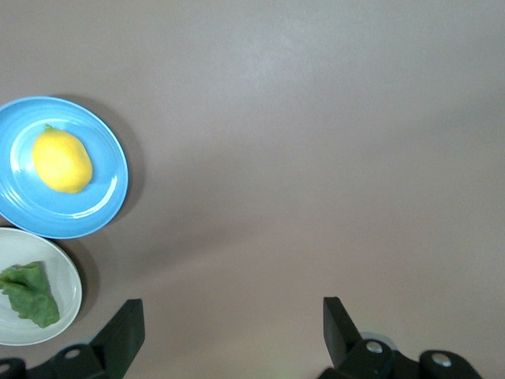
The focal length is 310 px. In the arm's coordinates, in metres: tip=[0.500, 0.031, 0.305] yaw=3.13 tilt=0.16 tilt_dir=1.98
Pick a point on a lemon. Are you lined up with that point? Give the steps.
Lemon: pixel (61, 162)
Where the gripper would land: (231, 177)
Gap right in the image ≈ -0.211 m
Gap up in the image ≈ 0.040 m
Image right, in the arm's axes = (cos(yaw), sin(yaw)) = (cos(3.13), sin(3.13)) = (-1.000, 0.012)
Image up, in the arm's axes = (-sin(yaw), cos(yaw)) = (-0.012, -1.000)
Move = gap right × image right + gap up × image up = -0.211 × (-1.000, 0.012) + 0.040 × (-0.012, -1.000) = (0.211, -0.043) m
Target = tip + move = (0.500, 0.031) + (0.211, -0.043) = (0.711, -0.012) m
Length of the move = √(0.211² + (-0.043)²) = 0.215 m
Lined up (within 0.02 m)? 0.215 ≥ 0.02, so no
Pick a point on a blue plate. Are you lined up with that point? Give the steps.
Blue plate: pixel (50, 213)
Where the gripper would land: (231, 177)
Gap right in the image ≈ -0.269 m
Gap up in the image ≈ -0.045 m
Image right, in the arm's axes = (cos(yaw), sin(yaw)) = (cos(3.13), sin(3.13)) = (-1.000, 0.012)
Image up, in the arm's axes = (-sin(yaw), cos(yaw)) = (-0.012, -1.000)
Move = gap right × image right + gap up × image up = -0.269 × (-1.000, 0.012) + (-0.045) × (-0.012, -1.000) = (0.270, 0.042) m
Target = tip + move = (0.500, 0.031) + (0.270, 0.042) = (0.770, 0.073) m
Length of the move = √(0.270² + 0.042²) = 0.273 m
Lined up (within 0.02 m)? 0.273 ≥ 0.02, so no
